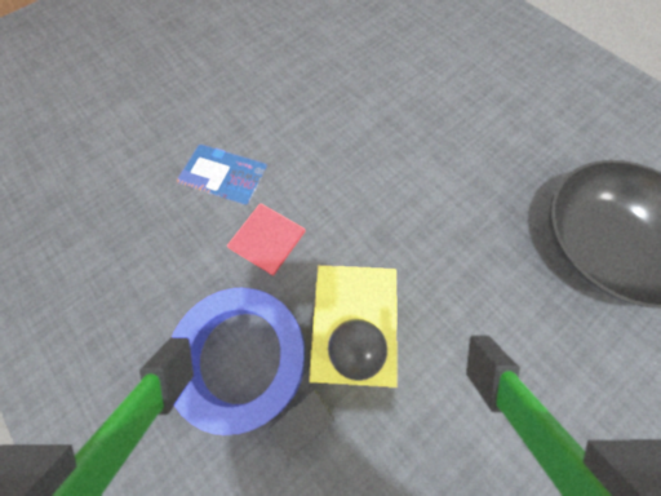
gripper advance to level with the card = 266 mm
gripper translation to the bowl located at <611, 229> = 279 mm right / 4 mm up / 215 mm forward
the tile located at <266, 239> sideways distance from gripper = 62 mm left
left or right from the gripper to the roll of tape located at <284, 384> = Left
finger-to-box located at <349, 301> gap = 137 mm
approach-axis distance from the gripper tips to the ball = 77 mm
